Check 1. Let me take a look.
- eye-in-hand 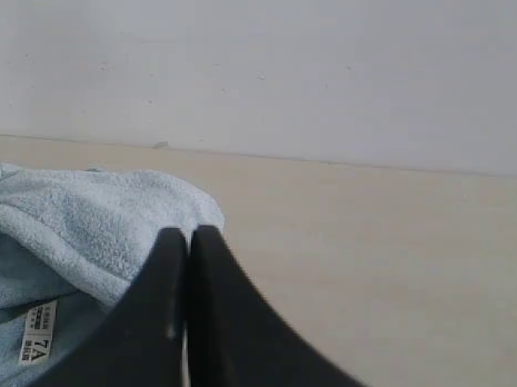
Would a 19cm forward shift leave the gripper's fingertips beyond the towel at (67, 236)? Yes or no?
no
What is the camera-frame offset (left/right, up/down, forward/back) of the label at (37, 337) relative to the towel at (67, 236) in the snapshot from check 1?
1.5cm left, then 6.8cm down, then 3.0cm back
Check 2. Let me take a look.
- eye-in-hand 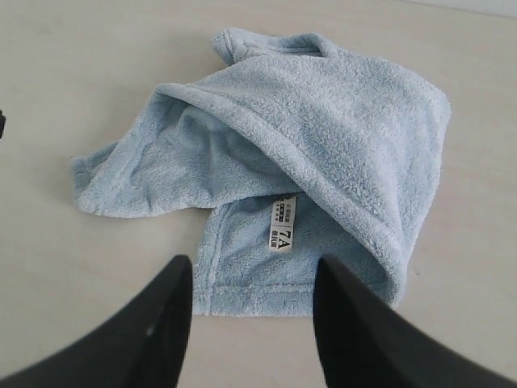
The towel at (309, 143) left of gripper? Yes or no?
no
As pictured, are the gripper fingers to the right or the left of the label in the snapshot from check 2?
left
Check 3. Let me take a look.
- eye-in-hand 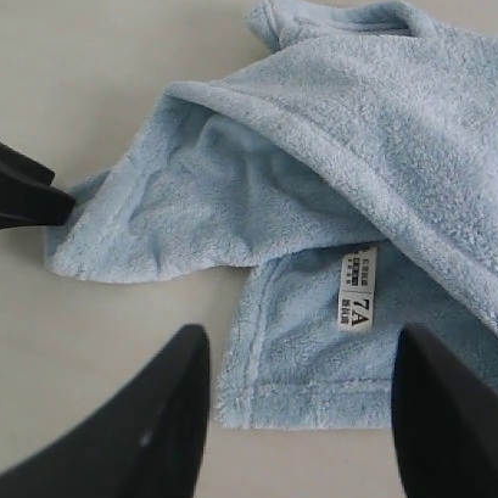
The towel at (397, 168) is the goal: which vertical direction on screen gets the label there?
up
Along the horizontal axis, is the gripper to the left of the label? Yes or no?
yes
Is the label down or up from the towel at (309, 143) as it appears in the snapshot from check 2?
down
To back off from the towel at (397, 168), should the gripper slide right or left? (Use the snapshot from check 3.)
left
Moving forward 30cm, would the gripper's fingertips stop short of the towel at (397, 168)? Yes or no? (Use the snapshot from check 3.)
no
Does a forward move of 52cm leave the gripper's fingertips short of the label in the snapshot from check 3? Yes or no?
no
